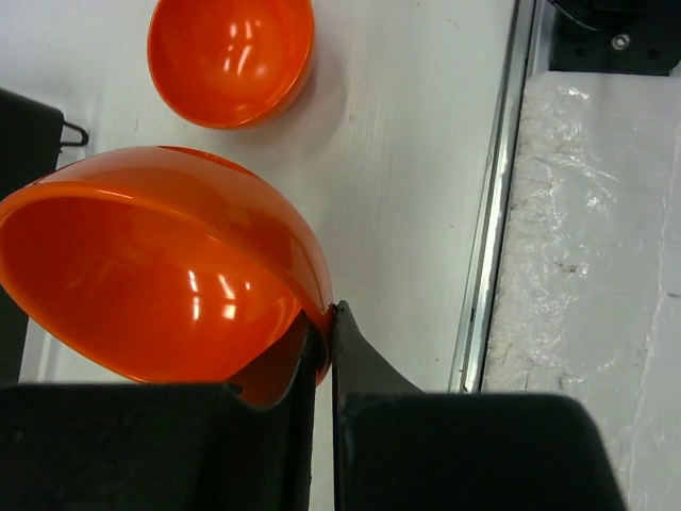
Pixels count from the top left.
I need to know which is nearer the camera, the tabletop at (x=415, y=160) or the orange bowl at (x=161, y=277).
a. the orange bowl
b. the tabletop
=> a
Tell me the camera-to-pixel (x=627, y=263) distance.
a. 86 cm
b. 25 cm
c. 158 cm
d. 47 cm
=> b
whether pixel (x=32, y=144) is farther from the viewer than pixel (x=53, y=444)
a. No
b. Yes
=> b
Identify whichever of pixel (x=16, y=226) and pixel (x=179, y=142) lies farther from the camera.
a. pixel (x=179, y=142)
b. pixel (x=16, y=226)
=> a
